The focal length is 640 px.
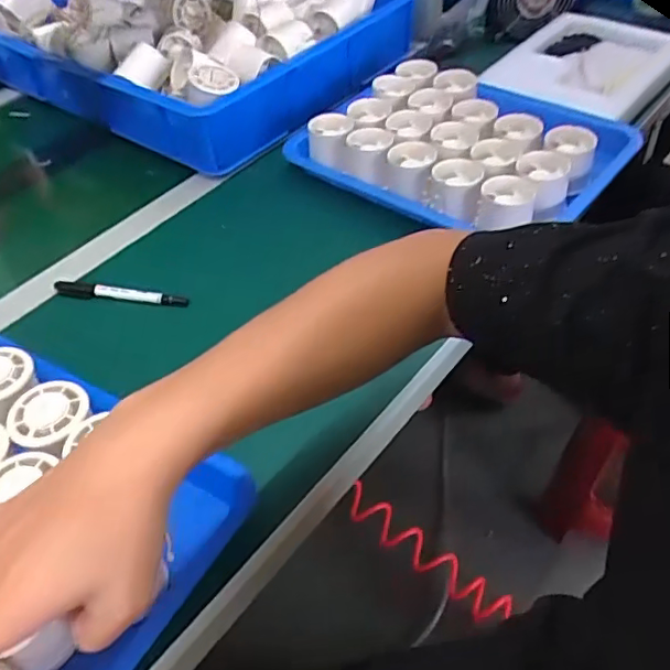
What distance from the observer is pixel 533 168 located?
634mm

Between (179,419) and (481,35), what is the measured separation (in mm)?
789

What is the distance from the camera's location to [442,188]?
2.057ft

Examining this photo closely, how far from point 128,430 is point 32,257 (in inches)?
41.81

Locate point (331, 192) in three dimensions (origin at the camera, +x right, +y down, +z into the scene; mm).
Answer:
(-4, -165, 741)

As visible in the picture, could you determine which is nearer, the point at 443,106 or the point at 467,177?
the point at 467,177

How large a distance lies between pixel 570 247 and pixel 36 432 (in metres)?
0.375

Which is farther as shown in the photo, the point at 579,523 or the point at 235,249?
the point at 579,523

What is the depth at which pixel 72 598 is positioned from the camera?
30.4cm

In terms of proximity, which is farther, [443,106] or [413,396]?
[443,106]

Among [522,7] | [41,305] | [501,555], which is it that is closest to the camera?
[41,305]

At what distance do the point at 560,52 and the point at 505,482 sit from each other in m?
0.731

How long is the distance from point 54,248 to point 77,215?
10.1 centimetres

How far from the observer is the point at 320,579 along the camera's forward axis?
1.172 meters

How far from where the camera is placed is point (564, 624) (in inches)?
20.83

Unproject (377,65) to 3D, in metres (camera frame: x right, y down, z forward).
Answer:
(0.057, -0.361, 0.861)

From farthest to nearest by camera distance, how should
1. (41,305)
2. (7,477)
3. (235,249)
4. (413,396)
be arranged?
(235,249), (41,305), (413,396), (7,477)

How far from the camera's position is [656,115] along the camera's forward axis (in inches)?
29.15

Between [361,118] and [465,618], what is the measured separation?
0.813 metres

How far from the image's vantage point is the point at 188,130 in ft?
2.339

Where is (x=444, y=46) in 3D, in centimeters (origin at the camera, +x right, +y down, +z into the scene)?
(15.0, -39.5, 87.9)

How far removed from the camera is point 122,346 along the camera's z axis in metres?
0.701

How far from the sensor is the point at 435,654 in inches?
21.74
